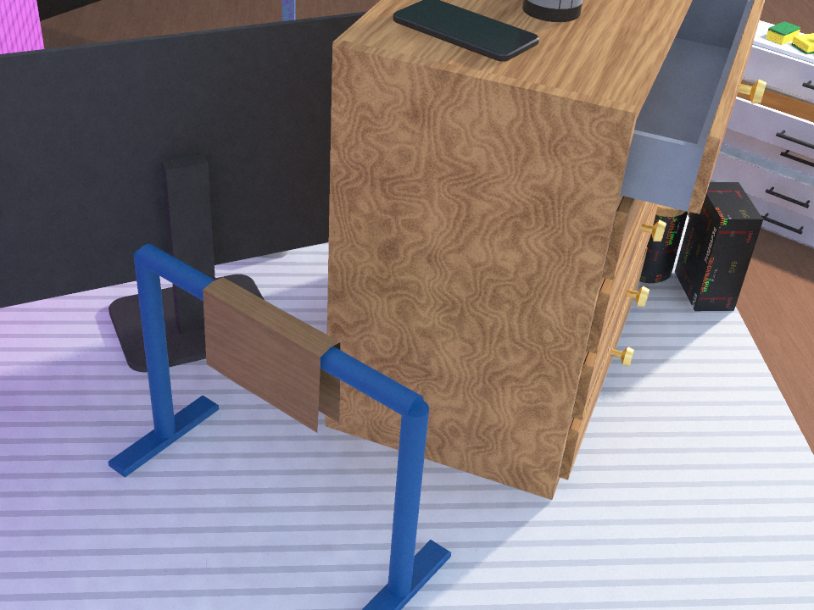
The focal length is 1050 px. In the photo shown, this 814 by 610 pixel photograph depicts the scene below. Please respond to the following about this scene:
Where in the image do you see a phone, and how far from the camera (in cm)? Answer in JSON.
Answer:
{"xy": [466, 29], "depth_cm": 108.9}

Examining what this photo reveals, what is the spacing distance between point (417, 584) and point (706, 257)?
71.1 cm

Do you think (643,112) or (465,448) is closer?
(643,112)

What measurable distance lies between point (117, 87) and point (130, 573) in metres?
0.573

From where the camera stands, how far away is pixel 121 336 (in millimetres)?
1484

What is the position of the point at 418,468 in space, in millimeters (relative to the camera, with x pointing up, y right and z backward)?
(-162, 11, -1038)

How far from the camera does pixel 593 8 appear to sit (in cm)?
117.9

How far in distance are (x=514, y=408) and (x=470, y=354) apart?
8.7 cm

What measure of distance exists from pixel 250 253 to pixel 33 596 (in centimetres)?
55.9

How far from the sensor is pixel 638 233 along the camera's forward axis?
130.5 centimetres

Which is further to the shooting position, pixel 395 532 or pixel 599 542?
pixel 599 542

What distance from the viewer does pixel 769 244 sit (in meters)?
3.208

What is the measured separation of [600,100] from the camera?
0.995 meters

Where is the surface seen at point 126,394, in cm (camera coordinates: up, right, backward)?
(-12.0, -37.6, -140.6)

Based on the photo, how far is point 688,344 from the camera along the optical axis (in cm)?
156.6

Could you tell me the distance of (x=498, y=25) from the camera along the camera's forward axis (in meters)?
1.101

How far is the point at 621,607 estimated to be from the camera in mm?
1183

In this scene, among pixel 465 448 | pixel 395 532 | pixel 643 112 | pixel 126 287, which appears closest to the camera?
pixel 395 532
